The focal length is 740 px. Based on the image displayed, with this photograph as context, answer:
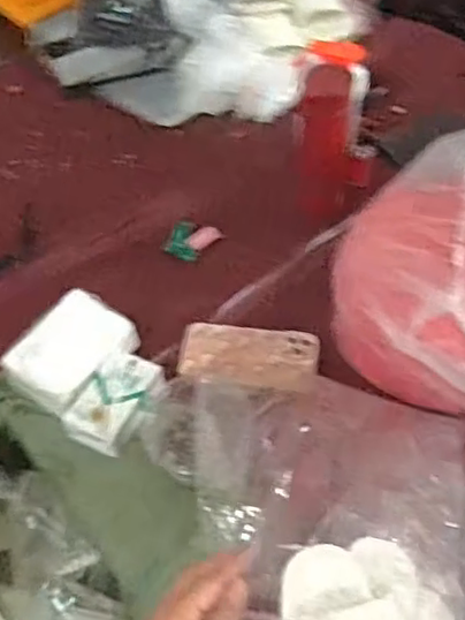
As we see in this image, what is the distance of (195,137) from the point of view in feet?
3.752

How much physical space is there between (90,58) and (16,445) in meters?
0.649

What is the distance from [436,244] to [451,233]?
21 millimetres

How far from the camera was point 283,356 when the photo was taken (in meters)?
0.870

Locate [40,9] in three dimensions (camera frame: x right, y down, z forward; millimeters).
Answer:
(-340, -534, 1298)

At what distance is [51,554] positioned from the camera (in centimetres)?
79.7

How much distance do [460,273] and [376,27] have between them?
71.6cm

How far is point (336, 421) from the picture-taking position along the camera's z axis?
0.760 metres

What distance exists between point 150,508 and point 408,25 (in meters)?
0.941

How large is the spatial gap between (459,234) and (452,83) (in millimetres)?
496

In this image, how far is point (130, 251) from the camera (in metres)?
1.014

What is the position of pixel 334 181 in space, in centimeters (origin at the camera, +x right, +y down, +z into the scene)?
(13.7, -17.3, 97.9)

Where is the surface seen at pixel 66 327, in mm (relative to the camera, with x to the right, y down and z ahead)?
(-192, 20, 858)

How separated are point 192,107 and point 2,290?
1.415ft

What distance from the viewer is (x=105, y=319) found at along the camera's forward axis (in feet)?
2.848

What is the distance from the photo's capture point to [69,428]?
80.9 centimetres

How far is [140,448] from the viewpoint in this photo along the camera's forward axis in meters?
0.792

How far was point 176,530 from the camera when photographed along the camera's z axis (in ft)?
2.456
